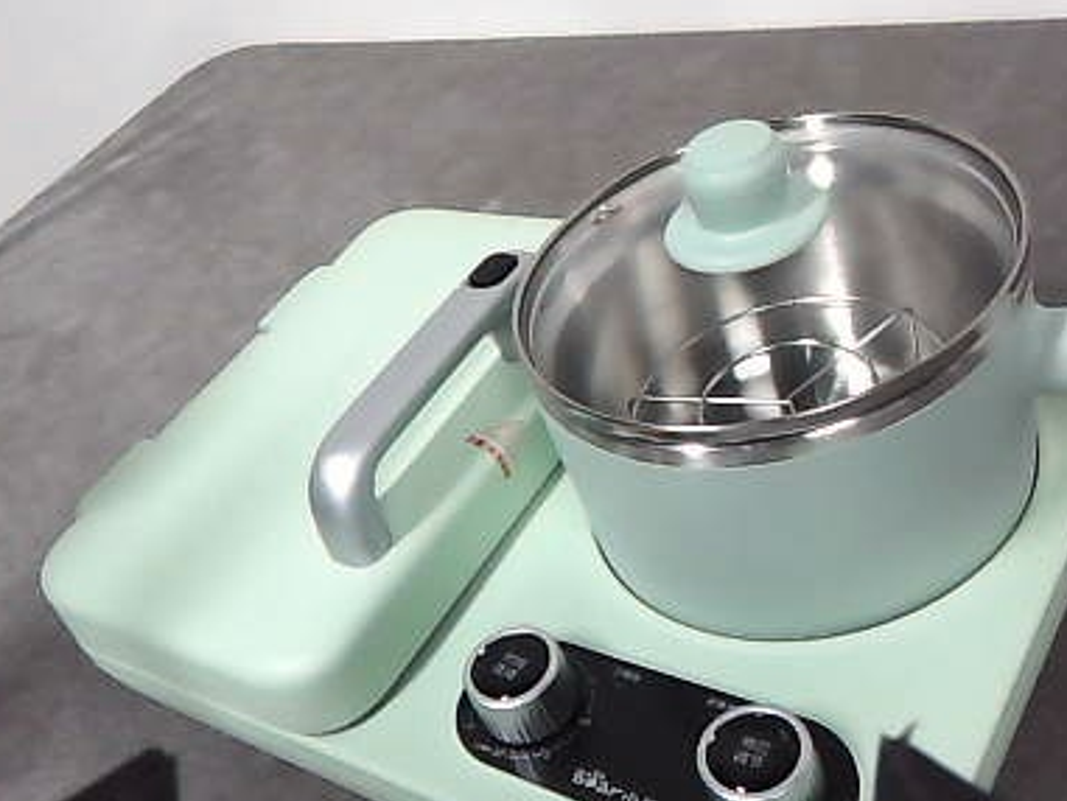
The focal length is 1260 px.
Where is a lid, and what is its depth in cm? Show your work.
Position in the image: (791, 278)
Edge pixels: (521, 352), (1023, 212)
Size in the image = √((1023 − 521)² + (352 − 212)²) = 521 px
Real size ≈ 15.3 cm
Depth = focal length × real size / size in the image = 1260 × 15.3 / 521 = 37.0 cm
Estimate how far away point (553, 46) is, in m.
0.896
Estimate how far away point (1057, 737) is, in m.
0.405
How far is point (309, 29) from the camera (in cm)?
103.5
